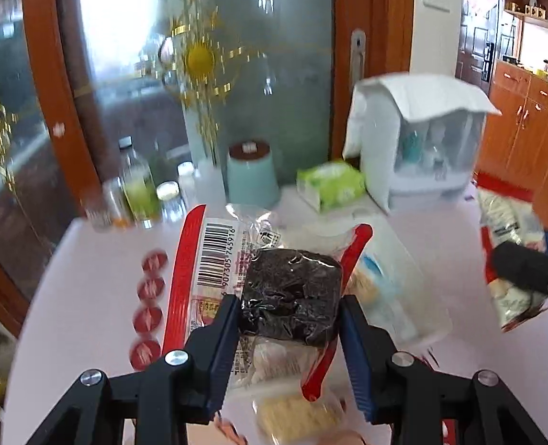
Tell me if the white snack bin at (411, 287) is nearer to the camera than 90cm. Yes.
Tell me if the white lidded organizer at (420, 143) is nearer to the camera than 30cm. No.
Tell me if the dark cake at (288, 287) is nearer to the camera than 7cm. No.
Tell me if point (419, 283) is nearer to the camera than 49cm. Yes.
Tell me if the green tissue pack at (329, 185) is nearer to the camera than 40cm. No.
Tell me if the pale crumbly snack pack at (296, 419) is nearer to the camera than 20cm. No.
